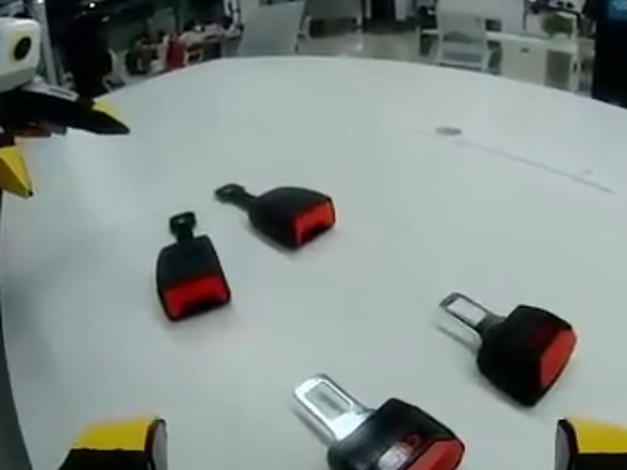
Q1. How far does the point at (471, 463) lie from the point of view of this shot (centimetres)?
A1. Looks like 15.1 cm.

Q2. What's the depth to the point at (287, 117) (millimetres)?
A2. The depth is 670 mm.

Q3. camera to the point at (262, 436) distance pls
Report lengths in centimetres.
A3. The camera is 18.0 cm from the point at (262, 436).

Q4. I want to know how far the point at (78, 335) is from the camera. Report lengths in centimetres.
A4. 25.4 cm or so.

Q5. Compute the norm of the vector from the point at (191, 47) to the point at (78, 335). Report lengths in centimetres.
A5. roughly 482.5 cm

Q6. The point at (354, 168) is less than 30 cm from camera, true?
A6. No

